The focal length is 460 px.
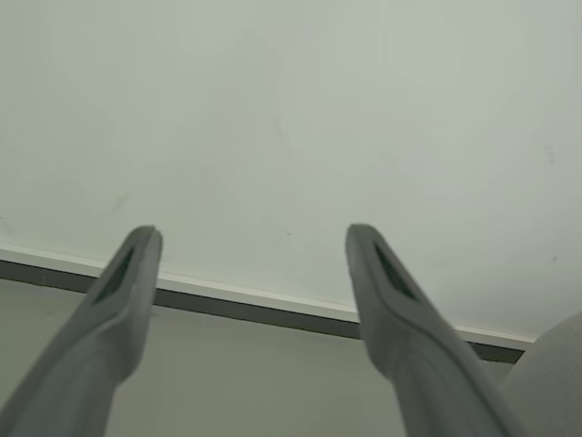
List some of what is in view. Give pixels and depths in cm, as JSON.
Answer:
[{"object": "pale wall", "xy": [241, 31], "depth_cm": 59.3}]

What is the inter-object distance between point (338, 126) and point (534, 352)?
1.380ft

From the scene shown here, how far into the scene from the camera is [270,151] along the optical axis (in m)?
0.686

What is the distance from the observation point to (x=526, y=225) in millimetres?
819

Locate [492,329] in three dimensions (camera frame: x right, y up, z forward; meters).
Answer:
(0.394, -0.218, 0.947)

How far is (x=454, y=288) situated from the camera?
0.875 m

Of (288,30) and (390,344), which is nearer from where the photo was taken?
(390,344)

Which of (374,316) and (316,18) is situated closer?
(374,316)

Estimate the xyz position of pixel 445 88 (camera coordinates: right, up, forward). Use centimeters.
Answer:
(22.0, 18.6, 67.2)

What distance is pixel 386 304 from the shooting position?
8.5cm

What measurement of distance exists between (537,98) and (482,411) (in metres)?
0.742

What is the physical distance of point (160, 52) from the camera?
591 mm

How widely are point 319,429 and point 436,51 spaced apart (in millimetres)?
572

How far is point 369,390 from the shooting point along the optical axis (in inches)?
31.66

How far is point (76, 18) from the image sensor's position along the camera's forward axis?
1.817 ft

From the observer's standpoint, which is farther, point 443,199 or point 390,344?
point 443,199

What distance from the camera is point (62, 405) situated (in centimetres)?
6.3

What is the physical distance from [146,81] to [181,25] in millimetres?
90
